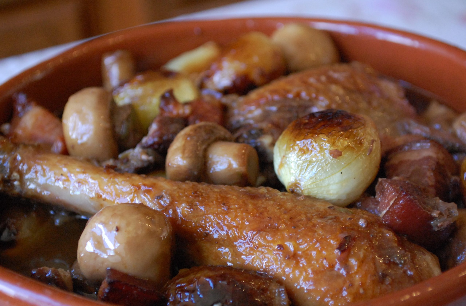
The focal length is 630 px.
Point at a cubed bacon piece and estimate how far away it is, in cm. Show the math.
Position in the image: (414, 212)
Endpoints: (375, 187), (449, 234)
Size in pixels = sqrt((449 - 375)**2 + (234 - 187)**2) = 88 px
True size ~ 3.1 cm
Distance = focal length * true size / size in pixels = 630 * 3.1 / 88 = 22.2 cm
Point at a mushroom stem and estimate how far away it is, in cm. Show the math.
Position in the image: (231, 164)
Endpoints: (206, 157), (258, 170)
Size in pixels = sqrt((258 - 206)**2 + (170 - 157)**2) = 54 px
True size ~ 2.2 cm
Distance = focal length * true size / size in pixels = 630 * 2.2 / 54 = 25.7 cm
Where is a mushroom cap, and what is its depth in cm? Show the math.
Position in the image: (126, 243)
Endpoints: (78, 245), (172, 241)
Size in pixels = sqrt((172 - 78)**2 + (245 - 241)**2) = 94 px
True size ~ 3.2 cm
Distance = focal length * true size / size in pixels = 630 * 3.2 / 94 = 21.4 cm
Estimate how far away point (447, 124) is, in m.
0.294
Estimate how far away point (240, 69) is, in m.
0.306
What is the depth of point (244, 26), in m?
0.359
